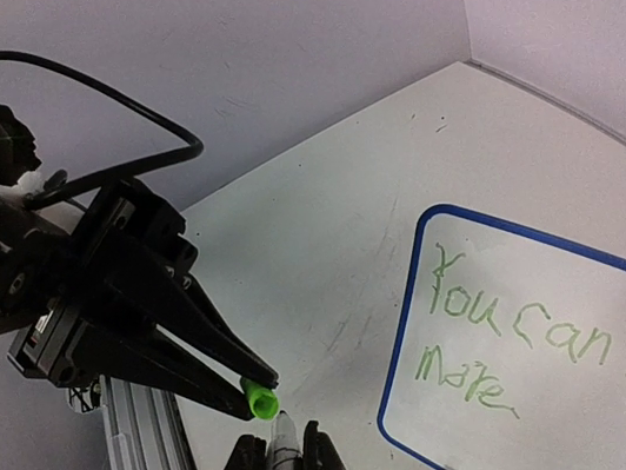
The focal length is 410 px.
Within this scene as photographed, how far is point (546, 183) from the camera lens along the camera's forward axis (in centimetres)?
48.0

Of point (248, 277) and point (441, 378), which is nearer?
point (441, 378)

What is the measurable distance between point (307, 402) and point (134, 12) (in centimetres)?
54.7

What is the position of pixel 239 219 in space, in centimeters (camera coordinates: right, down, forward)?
(-11.2, -2.3, 61.0)

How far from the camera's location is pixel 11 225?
0.257 ft

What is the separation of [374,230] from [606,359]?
0.348 metres

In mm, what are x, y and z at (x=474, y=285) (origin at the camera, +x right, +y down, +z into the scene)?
(104, 32, 244)

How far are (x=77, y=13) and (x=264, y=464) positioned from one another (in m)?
0.593

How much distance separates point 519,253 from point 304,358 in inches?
10.63

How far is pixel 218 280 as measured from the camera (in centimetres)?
53.6

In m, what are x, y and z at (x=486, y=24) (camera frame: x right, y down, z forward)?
(0.339, -0.402, 0.662)

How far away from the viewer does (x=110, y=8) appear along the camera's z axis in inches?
17.84

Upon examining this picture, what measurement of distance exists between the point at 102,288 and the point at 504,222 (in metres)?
0.215

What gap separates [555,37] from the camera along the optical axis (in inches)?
20.97

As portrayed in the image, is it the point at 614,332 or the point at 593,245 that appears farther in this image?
the point at 593,245

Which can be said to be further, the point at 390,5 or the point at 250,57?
the point at 390,5

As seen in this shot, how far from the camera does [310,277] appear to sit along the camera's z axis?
49.4 cm

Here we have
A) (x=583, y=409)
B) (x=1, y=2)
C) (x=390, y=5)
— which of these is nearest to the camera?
(x=583, y=409)

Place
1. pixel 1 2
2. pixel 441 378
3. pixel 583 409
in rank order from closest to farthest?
pixel 583 409, pixel 441 378, pixel 1 2

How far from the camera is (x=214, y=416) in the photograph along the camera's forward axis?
40.2cm

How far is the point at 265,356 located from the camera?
43.7cm

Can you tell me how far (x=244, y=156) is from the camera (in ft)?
2.228

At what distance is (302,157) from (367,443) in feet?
1.527
